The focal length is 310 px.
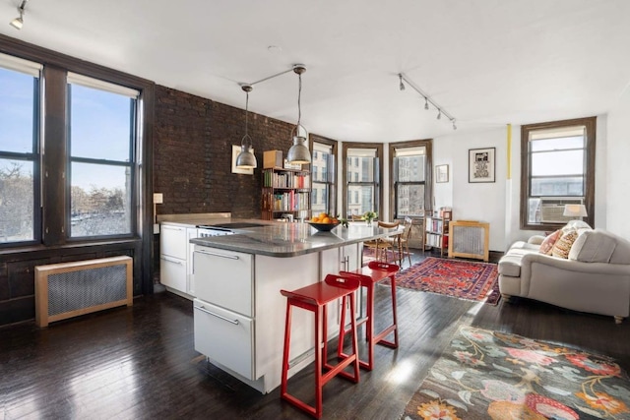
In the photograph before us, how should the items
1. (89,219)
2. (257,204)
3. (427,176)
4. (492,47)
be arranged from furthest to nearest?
(427,176) > (257,204) > (89,219) > (492,47)

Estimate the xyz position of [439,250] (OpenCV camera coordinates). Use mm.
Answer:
(2775, 899, 6863)

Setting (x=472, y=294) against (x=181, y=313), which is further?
(x=472, y=294)

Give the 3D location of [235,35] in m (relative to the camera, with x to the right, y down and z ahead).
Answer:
(-0.72, -1.58, 2.79)

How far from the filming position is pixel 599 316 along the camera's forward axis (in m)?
3.22

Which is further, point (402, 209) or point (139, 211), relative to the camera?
point (402, 209)

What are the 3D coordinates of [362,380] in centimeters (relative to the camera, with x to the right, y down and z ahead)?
(32, 114, 205)

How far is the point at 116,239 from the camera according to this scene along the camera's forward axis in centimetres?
367

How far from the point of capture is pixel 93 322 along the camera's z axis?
301 cm

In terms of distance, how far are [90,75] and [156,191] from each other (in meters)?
1.43

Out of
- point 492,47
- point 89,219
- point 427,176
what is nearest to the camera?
point 492,47

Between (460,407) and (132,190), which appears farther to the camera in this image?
(132,190)

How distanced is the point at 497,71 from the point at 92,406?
15.1ft

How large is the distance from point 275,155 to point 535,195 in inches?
195

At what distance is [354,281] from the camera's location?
199 cm

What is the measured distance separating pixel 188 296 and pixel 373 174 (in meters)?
5.52

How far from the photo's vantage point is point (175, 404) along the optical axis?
179 centimetres

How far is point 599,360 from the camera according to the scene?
231cm

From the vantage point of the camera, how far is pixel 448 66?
11.0 ft

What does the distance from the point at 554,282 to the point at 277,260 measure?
3.16 metres

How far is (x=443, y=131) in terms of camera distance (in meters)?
6.46

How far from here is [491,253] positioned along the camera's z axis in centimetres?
627

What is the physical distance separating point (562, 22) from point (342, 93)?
7.90 ft
